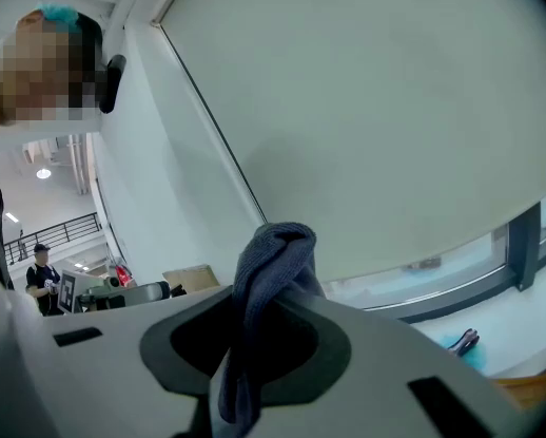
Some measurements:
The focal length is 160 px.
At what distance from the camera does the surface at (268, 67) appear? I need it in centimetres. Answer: About 38.6 centimeters
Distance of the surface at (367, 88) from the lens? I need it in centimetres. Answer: About 30.0 centimeters
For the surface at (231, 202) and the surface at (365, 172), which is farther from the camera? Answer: The surface at (231, 202)
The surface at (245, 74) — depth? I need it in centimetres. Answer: About 42.7 centimeters
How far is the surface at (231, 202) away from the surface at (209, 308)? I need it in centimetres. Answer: About 47.1 centimeters
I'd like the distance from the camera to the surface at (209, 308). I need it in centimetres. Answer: About 7.7 centimeters
